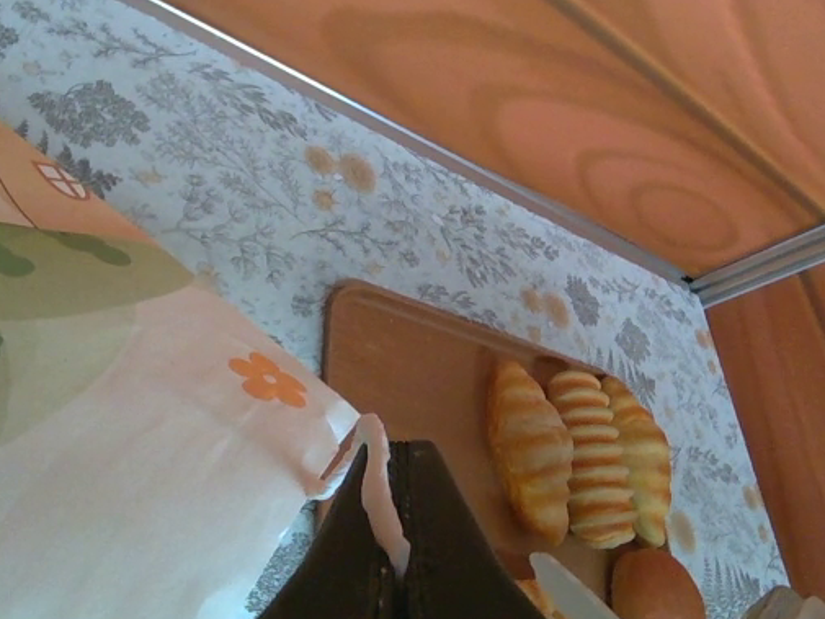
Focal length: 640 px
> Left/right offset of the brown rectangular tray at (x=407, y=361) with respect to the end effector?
0.013 meters to the right
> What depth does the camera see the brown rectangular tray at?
0.493 meters
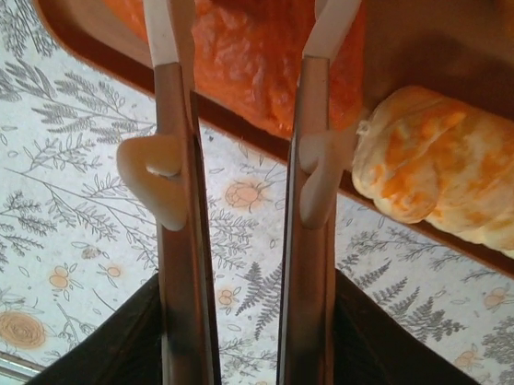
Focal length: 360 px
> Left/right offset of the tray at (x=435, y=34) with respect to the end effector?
0.089 meters to the right
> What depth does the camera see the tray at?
0.166 meters
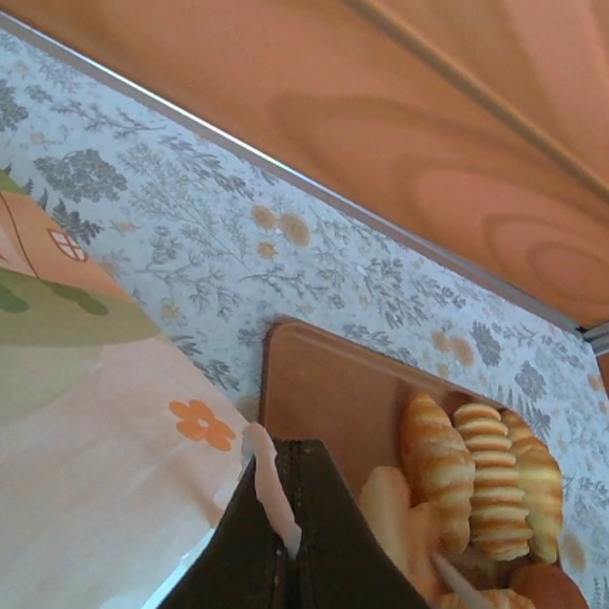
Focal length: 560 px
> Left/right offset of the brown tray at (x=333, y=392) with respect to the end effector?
0.044 meters to the right
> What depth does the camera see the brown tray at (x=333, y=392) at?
0.504 meters
